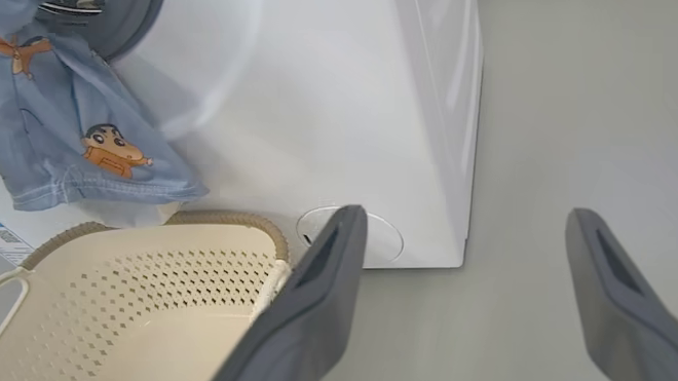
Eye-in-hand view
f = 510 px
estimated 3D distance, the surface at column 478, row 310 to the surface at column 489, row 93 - 34.3 cm.
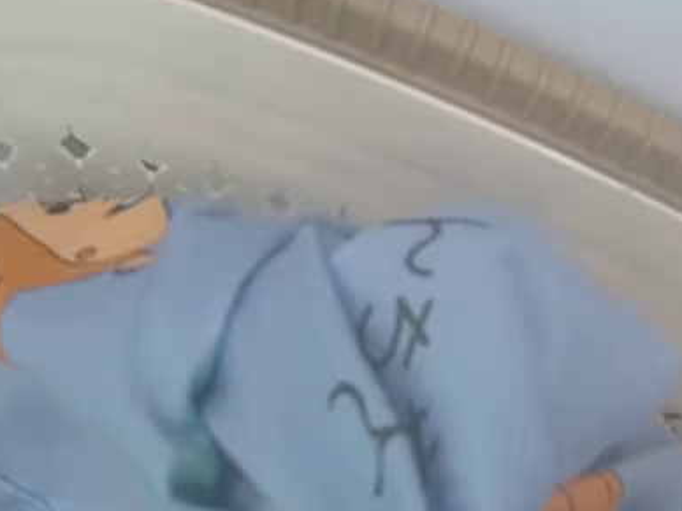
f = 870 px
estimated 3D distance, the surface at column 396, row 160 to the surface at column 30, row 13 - 5.9 cm.
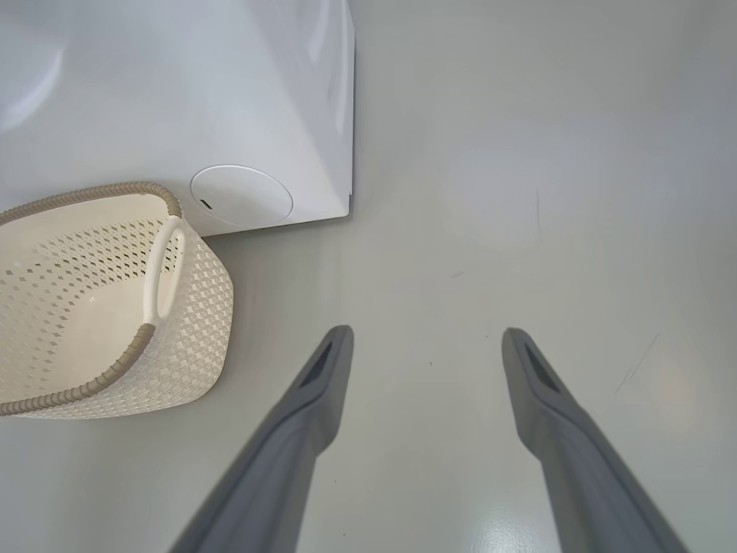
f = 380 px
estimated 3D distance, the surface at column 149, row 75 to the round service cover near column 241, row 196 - 15.2 cm.
